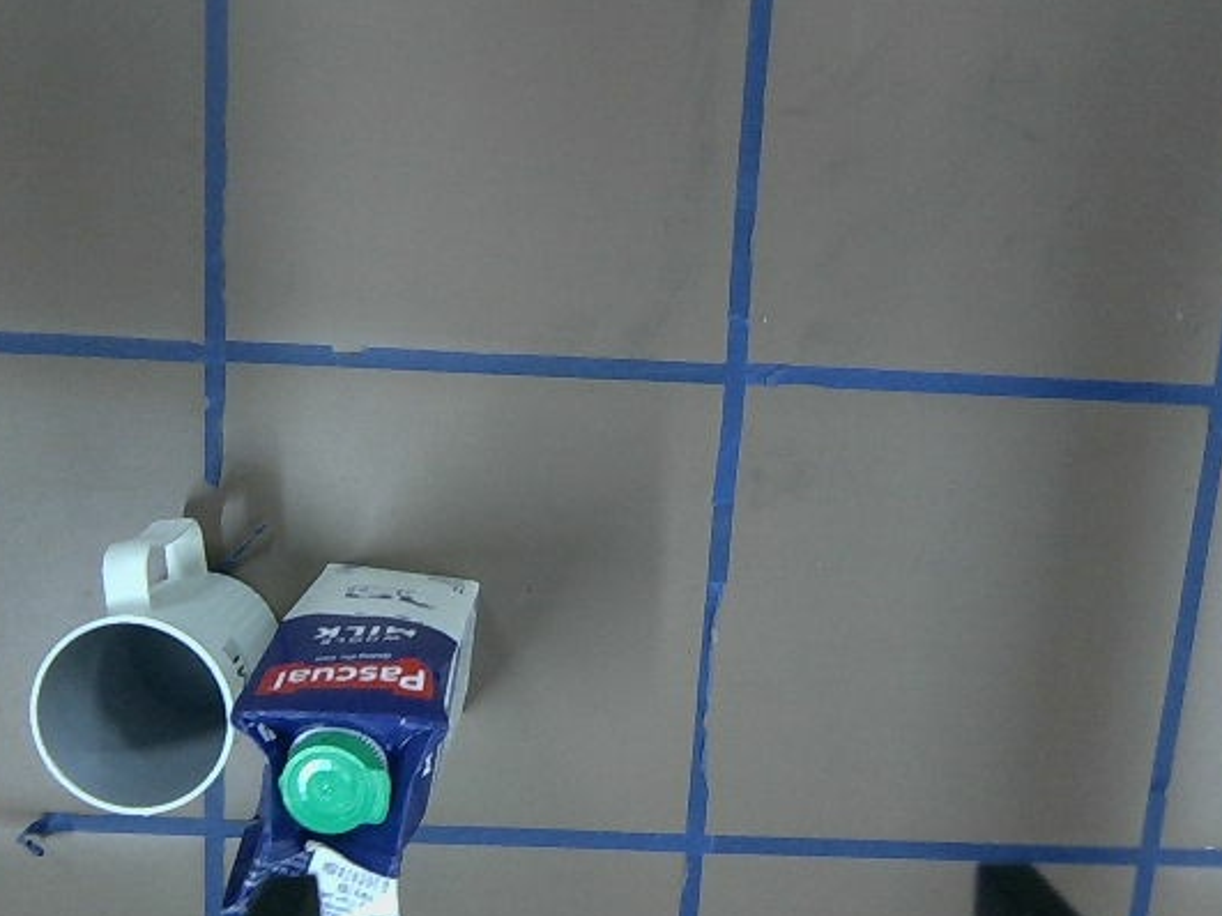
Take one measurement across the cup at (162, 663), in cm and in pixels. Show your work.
True span ≈ 11.3 cm
Opposite edges: (83, 800), (214, 573)
Span in pixels = √((214 − 83)² + (800 − 573)²) = 262 px
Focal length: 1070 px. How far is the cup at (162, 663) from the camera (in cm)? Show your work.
Distance = focal length × true span / span in pixels = 1070 × 11.3 / 262 = 46.1 cm
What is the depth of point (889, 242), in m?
0.499
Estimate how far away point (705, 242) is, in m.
0.497
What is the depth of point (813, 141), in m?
0.490
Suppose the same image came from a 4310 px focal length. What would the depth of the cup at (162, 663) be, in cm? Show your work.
Distance = focal length × true span / span in pixels = 4310 × 11.3 / 262 = 185.9 cm
